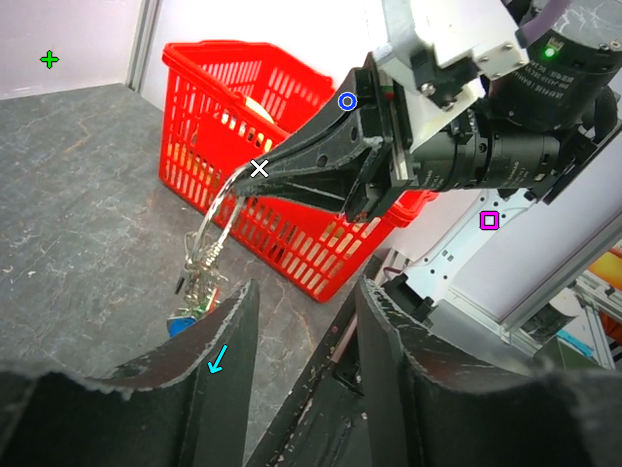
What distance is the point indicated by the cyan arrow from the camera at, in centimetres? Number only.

7.6

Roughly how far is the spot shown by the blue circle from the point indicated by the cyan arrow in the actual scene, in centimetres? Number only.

19.1

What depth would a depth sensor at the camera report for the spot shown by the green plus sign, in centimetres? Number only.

79.3

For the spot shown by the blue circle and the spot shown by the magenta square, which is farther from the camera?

spot shown by the magenta square

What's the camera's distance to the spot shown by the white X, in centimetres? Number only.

28.8

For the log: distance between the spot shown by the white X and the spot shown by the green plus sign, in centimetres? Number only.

74.3

